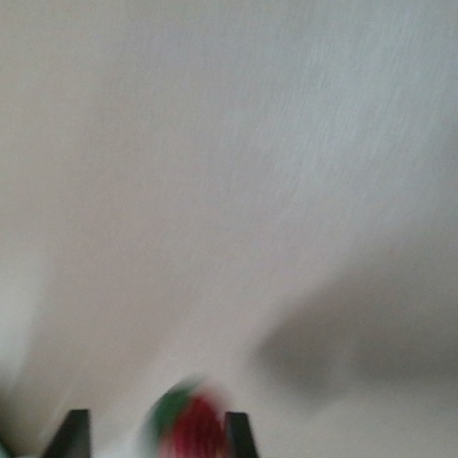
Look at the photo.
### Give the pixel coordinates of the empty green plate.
No empty green plate in view, so I can't say.

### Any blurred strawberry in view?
Yes

